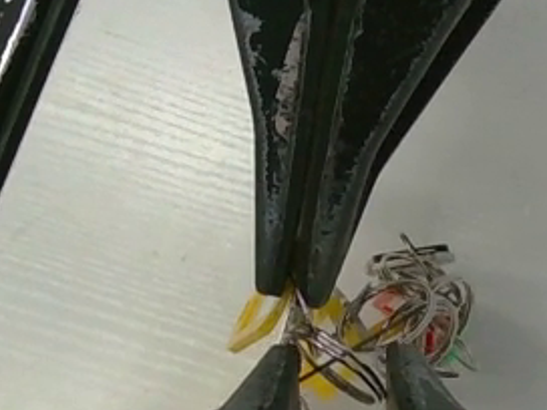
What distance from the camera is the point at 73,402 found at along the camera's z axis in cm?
26.3

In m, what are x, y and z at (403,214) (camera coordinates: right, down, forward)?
(0.045, 0.003, 0.269)

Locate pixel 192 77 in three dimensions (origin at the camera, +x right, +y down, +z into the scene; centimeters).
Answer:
(-2.8, -4.5, 28.7)

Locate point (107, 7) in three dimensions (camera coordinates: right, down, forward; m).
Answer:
(-0.059, -0.071, 0.296)

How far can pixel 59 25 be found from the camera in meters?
0.295

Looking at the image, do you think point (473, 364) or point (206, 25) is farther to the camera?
point (206, 25)

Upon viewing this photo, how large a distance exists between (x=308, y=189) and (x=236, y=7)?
0.107ft

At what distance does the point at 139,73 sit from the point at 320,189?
6.93 inches

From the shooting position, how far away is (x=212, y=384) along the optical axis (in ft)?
0.856

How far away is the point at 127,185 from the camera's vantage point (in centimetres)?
27.9

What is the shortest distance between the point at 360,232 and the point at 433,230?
2.5 centimetres

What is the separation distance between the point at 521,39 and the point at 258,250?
0.181 metres

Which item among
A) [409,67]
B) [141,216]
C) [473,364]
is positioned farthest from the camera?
[141,216]

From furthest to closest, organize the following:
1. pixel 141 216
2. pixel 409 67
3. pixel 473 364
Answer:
pixel 141 216 → pixel 473 364 → pixel 409 67

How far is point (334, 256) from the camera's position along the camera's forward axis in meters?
0.137

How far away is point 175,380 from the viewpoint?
0.262 m

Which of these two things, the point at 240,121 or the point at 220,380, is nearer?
the point at 220,380

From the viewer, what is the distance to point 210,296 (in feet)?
0.879

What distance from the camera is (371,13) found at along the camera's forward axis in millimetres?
106

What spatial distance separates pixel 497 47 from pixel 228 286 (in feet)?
0.421

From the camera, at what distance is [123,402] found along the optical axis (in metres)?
0.262

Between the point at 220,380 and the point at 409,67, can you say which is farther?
the point at 220,380
